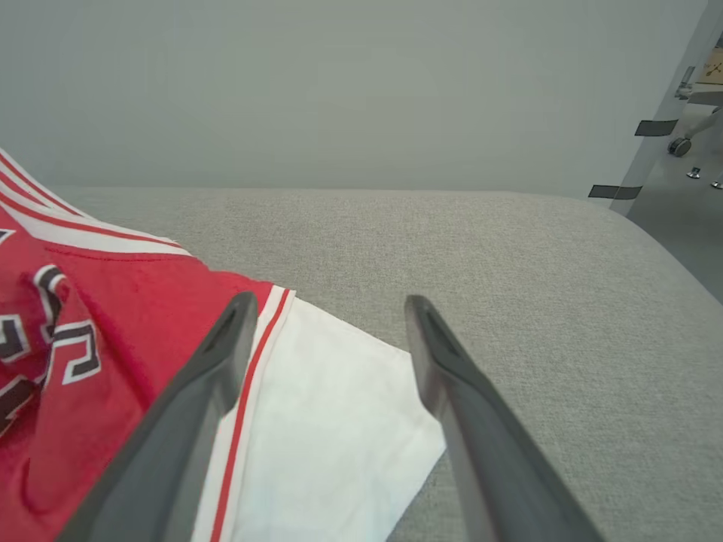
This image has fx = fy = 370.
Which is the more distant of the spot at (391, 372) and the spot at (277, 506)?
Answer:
spot at (391, 372)
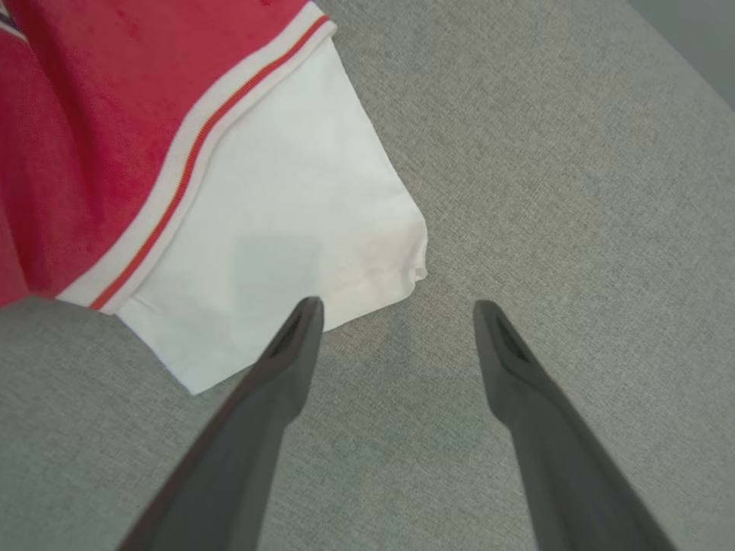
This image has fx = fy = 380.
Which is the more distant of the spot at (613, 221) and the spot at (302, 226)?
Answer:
spot at (613, 221)
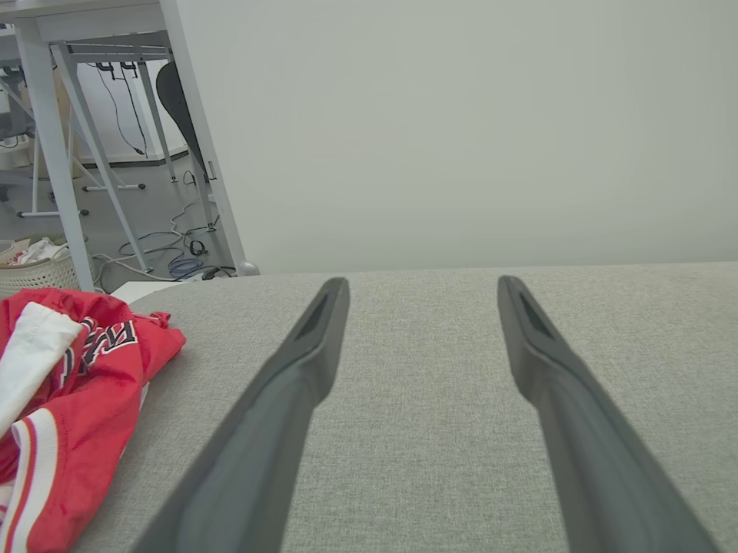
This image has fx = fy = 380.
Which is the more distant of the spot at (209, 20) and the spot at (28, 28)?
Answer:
spot at (28, 28)
